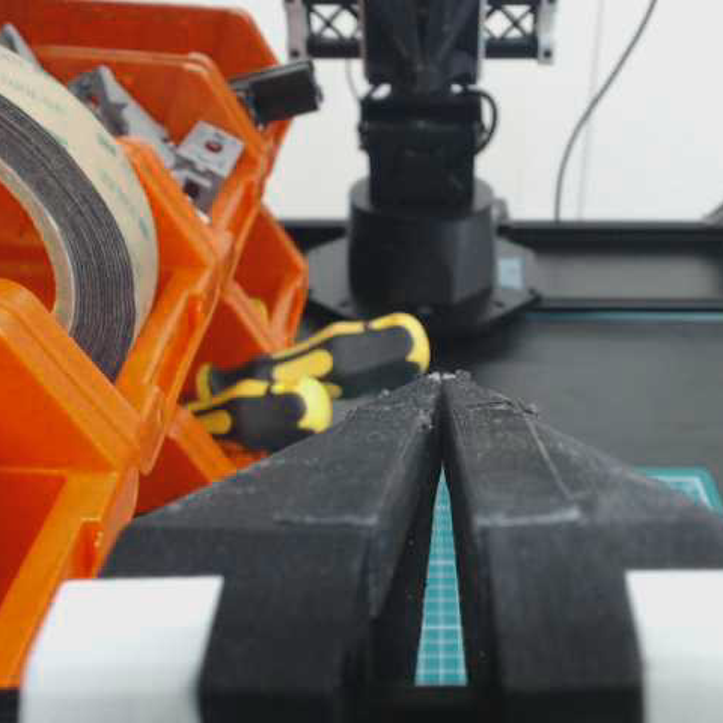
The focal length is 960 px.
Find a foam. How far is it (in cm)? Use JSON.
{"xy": [80, 211], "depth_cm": 23.5}
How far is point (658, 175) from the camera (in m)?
1.954
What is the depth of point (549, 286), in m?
0.862
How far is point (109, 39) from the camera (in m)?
0.463
